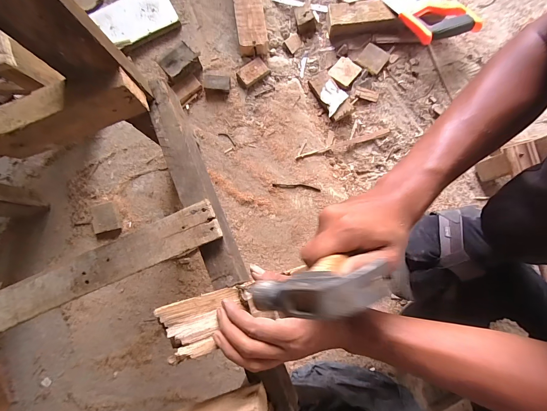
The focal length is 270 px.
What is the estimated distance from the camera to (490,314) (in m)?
0.454

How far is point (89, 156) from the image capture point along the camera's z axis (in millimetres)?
591

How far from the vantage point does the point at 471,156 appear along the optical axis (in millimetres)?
276

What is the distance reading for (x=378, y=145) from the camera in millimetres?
610

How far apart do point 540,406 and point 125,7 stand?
3.044 ft

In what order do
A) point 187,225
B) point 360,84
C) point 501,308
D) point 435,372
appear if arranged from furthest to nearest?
point 360,84, point 501,308, point 187,225, point 435,372

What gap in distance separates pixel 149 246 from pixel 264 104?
394mm

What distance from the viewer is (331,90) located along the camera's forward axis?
1.989 feet

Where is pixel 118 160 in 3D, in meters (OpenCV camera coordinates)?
(-0.335, -0.096, 0.591)

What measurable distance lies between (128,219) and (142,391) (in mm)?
327

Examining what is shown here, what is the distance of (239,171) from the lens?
0.571 meters

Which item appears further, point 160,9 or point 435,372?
point 160,9

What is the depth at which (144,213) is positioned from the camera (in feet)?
1.871

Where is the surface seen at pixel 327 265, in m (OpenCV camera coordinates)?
(0.042, 0.046, 0.211)

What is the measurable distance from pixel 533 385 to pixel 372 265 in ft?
0.637

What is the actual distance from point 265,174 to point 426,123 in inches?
14.75

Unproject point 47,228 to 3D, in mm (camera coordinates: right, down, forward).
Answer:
(-477, 49, 578)

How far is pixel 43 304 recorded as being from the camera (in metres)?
0.345

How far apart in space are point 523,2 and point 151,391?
3.864 feet

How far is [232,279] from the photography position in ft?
1.135

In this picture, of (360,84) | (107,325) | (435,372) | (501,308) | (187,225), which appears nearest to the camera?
(435,372)

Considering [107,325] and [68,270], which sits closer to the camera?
[68,270]

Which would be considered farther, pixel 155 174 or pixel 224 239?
pixel 155 174
